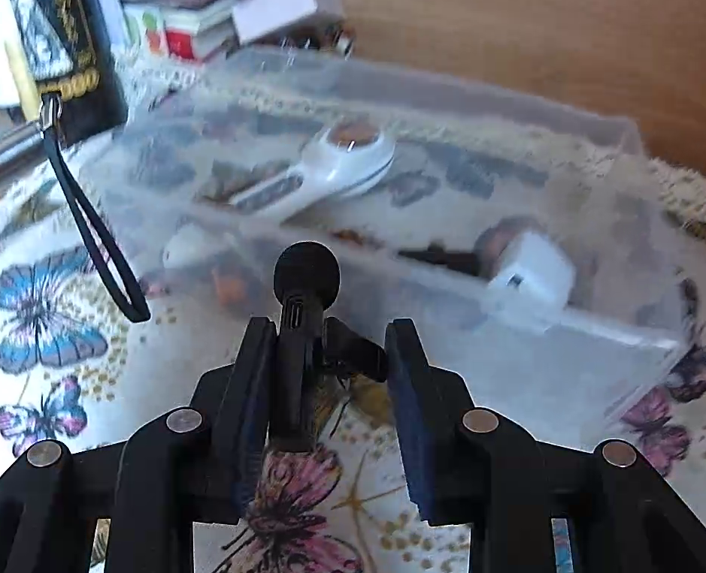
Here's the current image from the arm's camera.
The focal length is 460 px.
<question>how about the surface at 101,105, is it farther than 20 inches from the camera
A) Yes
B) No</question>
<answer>B</answer>
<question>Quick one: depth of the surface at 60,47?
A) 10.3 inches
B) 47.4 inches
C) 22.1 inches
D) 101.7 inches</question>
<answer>A</answer>
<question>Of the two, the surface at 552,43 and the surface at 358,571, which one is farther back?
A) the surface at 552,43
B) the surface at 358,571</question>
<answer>A</answer>
